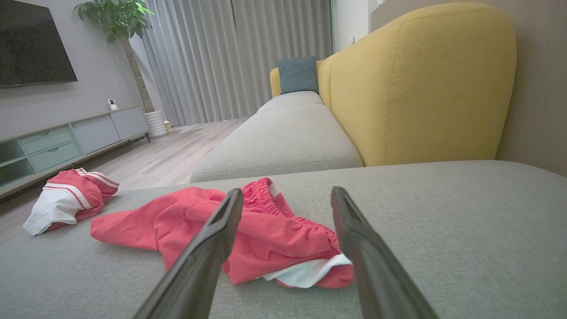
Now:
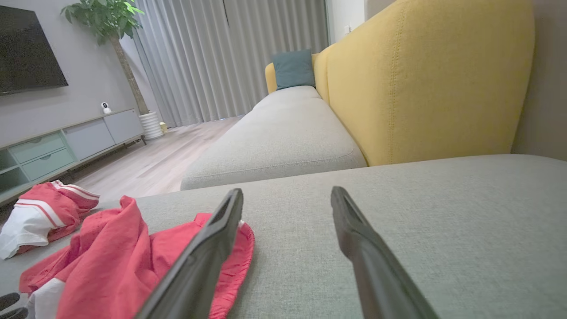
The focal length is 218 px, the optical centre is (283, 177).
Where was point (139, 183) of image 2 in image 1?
[144, 178]
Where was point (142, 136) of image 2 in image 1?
[147, 134]
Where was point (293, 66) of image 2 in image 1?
[297, 71]
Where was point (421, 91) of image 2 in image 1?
[413, 101]
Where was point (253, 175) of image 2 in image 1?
[258, 172]
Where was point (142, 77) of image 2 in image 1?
[149, 76]
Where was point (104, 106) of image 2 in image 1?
[111, 103]
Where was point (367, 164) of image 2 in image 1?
[364, 164]
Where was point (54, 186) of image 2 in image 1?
[78, 173]
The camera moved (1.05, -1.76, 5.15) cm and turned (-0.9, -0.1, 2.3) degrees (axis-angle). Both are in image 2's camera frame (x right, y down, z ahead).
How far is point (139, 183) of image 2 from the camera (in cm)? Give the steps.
Match in image 1: (144, 178)
Lens distortion: small
Corrected for the turn = (144, 178) rotated by (0.9, 0.1, -2.3) degrees = (145, 180)
Disparity in x = 145 − 139 = 6 px, too small to triangulate
Depth by eye ≈ 164.4 cm
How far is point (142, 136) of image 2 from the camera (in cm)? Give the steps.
Match in image 1: (147, 134)
Lens distortion: small
Corrected for the turn = (147, 134) rotated by (0.9, 0.1, -2.3) degrees = (145, 136)
Disparity in x = 145 − 142 = 3 px, too small to triangulate
Depth by eye ≈ 297.3 cm
